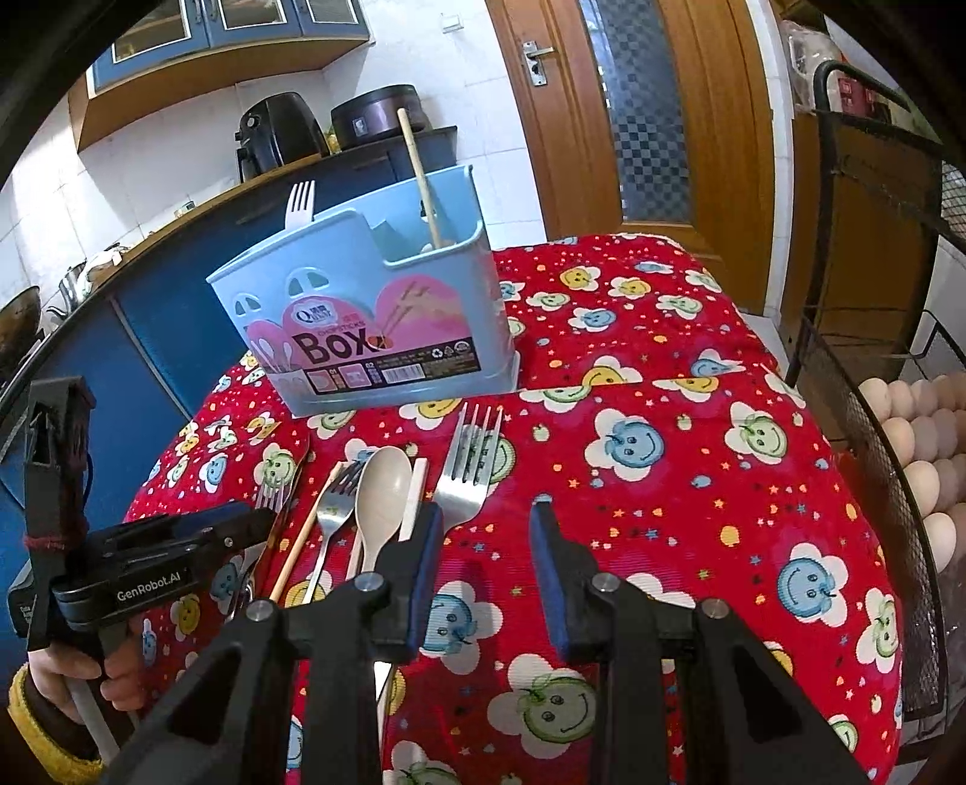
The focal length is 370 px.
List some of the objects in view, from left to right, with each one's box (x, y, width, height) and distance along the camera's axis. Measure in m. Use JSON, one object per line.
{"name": "light blue plastic box", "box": [207, 166, 312, 251], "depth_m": 0.168}
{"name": "silver metal fork", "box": [284, 180, 31, 49], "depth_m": 0.210}
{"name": "silver metal fork", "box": [302, 461, 61, 143], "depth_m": 0.181}
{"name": "beige plastic spoon", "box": [355, 446, 57, 126], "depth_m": 0.191}
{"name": "silver metal fork", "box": [433, 403, 69, 128], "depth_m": 0.182}

